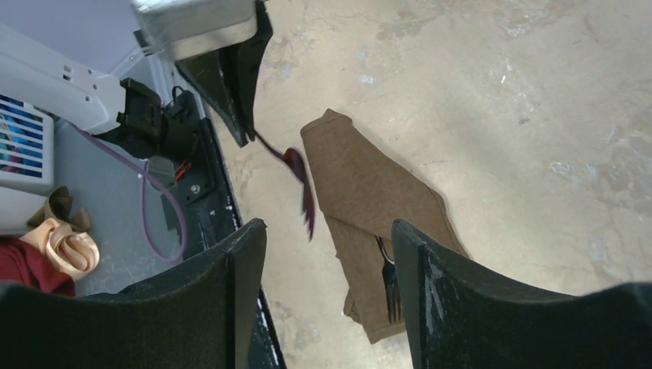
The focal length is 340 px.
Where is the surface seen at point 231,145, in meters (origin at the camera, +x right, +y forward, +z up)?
(-0.157, 0.519, 0.069)

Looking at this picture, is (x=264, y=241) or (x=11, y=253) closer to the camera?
(x=264, y=241)

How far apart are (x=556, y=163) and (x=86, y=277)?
743mm

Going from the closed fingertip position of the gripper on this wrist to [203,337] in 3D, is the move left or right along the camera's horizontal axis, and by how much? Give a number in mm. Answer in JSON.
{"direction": "left", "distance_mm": 27}

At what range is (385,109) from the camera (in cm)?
41.5

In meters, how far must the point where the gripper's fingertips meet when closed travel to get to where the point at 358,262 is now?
0.231

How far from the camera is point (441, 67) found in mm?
394

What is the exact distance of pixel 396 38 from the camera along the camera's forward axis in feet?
1.402

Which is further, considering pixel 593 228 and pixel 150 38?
pixel 593 228

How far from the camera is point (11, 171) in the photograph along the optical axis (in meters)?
0.623

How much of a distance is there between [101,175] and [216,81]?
572 millimetres

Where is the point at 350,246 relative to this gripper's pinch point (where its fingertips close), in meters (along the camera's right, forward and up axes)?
(0.022, 0.228, -0.048)

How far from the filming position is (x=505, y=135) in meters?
0.349

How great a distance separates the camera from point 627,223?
0.959 feet

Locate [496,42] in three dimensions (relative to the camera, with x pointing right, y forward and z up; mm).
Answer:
(184, 371, 165)

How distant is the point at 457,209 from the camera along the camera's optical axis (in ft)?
1.171

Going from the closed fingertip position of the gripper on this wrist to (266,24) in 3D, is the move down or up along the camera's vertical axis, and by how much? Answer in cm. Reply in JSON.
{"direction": "up", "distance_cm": 10.6}

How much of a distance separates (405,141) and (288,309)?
0.254m

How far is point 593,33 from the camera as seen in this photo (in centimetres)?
33.1

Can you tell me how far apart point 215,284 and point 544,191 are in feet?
1.114

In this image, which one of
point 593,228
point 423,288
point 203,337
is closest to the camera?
point 203,337

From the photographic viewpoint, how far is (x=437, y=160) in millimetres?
376

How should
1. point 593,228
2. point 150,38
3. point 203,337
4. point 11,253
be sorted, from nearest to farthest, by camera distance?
point 203,337 < point 150,38 < point 593,228 < point 11,253

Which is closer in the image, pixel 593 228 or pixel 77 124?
pixel 593 228

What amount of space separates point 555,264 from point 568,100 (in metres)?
0.163

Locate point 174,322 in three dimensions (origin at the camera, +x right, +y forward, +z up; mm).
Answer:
(-29, 61, -25)

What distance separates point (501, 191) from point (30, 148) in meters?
0.853
